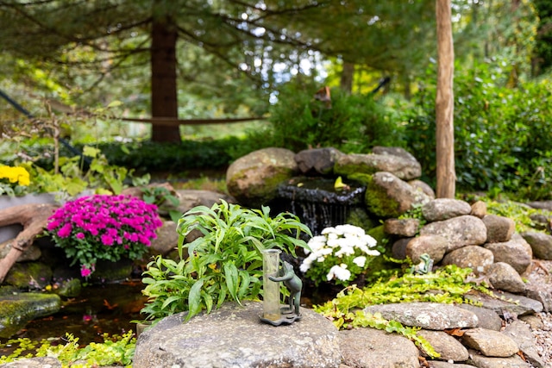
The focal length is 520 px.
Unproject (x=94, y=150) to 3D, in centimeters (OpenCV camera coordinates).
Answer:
(-203, -38, 578)

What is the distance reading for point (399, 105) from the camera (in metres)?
6.98

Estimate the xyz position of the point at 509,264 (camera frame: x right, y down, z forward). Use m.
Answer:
(1.91, 0.66, 4.23)

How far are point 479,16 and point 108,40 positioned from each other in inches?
368

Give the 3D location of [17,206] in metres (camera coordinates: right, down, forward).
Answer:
(-2.42, 0.21, 4.84)

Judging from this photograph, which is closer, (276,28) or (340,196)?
(340,196)

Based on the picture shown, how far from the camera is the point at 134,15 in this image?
29.3 ft

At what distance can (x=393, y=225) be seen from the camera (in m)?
4.73

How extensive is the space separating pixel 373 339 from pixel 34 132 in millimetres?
4304

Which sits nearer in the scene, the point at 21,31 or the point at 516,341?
the point at 516,341

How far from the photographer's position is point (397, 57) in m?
8.30

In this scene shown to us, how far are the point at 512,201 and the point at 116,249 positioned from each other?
4595mm

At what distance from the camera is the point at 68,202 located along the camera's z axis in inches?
190

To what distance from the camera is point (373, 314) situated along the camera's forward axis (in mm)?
3115

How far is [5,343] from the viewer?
11.2 feet

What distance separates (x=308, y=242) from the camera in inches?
190

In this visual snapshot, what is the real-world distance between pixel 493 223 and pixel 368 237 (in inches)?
46.3

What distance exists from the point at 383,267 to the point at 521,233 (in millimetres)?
1444

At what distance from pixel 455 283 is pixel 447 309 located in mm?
729

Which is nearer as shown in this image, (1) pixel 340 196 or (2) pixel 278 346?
(2) pixel 278 346

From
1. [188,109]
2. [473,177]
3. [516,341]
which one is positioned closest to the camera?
[516,341]

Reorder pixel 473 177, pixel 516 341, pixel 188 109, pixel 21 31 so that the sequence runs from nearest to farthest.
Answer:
1. pixel 516 341
2. pixel 473 177
3. pixel 21 31
4. pixel 188 109

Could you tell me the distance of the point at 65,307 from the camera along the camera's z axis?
4.15m
